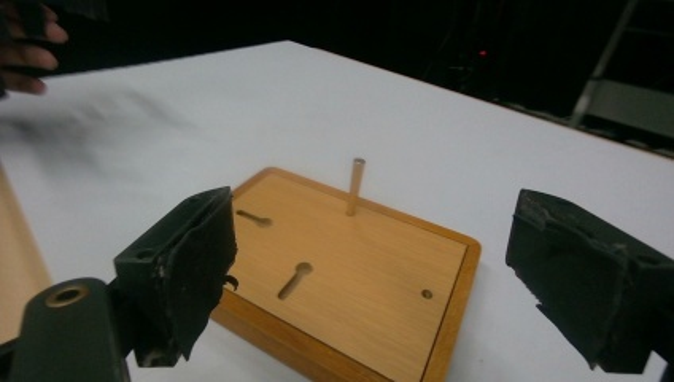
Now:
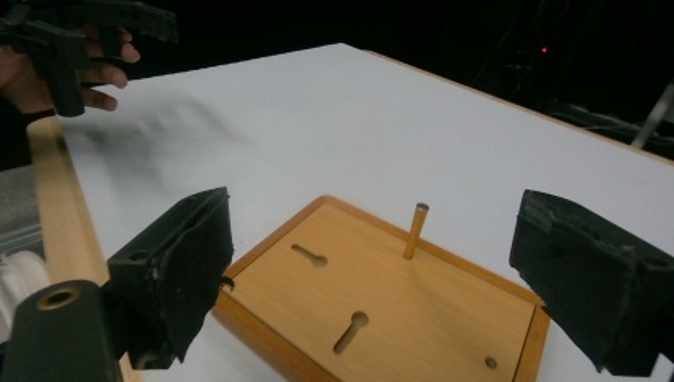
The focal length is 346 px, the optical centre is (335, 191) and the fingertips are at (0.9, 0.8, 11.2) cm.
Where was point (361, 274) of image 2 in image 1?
[305, 231]
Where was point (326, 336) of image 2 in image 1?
[271, 285]
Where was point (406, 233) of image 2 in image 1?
[348, 194]
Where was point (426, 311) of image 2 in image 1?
[368, 257]
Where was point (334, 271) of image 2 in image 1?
[279, 230]
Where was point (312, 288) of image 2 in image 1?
[256, 246]
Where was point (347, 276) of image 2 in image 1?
[291, 233]
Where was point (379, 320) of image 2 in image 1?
[322, 268]
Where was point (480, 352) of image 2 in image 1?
[418, 286]
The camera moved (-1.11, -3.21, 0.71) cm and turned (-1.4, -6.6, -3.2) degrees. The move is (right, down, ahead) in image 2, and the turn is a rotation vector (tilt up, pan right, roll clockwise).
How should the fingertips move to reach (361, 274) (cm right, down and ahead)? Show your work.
Same point in image 1: (305, 231)
Lens distortion: small
Without the rotation = (305, 231) rotated by (1.4, 6.6, 3.2) degrees = (343, 222)
Parallax in y = 222 − 274 = -52 px
Pixels from centre = 222 − 191 = 31 px
Depth = (focal length × move down − pixels from centre × move ahead) / parallax = (346 × (-3.21) − 31 × 0.71) / (-52) = (-1110.66 − 22.01) / (-52) = -1132.67 / (-52) = 21.8 cm
Right of the camera = (x − centre x) × depth / focal length = (361 − 335) × 21.8 / 346 = 1.6 cm
Down from the camera = (y − centre y) × depth / focal length = (274 − 191) × 21.8 / 346 = 5.2 cm
From the fingertips = (right, down, depth) − fingertips = (1.6, 5.2, 21.8) − (0.9, 0.8, 11.2) = (0.7, 4.4, 10.6) cm
Between the fingers? no
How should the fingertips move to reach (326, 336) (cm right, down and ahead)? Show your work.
Same point in image 1: (271, 285)
Lens distortion: small
Without the rotation = (271, 285) rotated by (1.4, 6.6, 3.2) degrees = (307, 272)
Parallax in y = 272 − 336 = -64 px
Pixels from centre = 272 − 191 = 81 px
Depth = (focal length × move down − pixels from centre × move ahead) / parallax = (346 × (-3.21) − 81 × 0.71) / (-64) = (-1110.66 − 57.51) / (-64) = -1168.17 / (-64) = 18.3 cm
Right of the camera = (x − centre x) × depth / focal length = (326 − 335) × 18.3 / 346 = -0.5 cm
Down from the camera = (y − centre y) × depth / focal length = (336 − 191) × 18.3 / 346 = 7.7 cm
From the fingertips = (right, down, depth) − fingertips = (-0.5, 7.7, 18.3) − (0.9, 0.8, 11.2) = (-1.4, 6.9, 7.1) cm
Between the fingers? no
